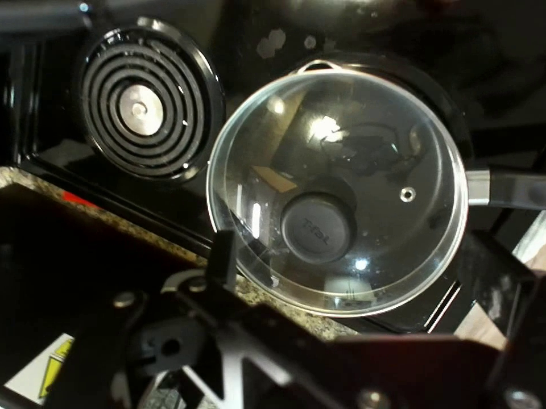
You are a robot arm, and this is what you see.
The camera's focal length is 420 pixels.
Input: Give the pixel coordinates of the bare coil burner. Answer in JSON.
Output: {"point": [142, 108]}
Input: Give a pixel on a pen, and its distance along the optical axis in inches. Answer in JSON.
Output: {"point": null, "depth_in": null}
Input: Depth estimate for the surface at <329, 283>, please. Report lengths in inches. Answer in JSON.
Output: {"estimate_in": 12.5}
